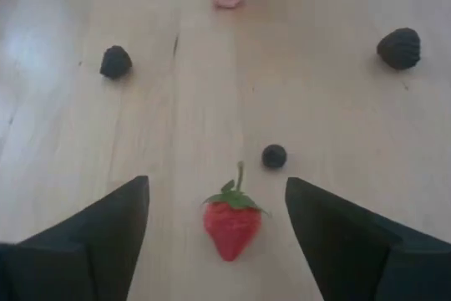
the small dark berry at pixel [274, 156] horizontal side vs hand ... right
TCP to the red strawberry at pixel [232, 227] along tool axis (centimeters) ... 1.6
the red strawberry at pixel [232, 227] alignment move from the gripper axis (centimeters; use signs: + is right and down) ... [+0.7, +2.6]
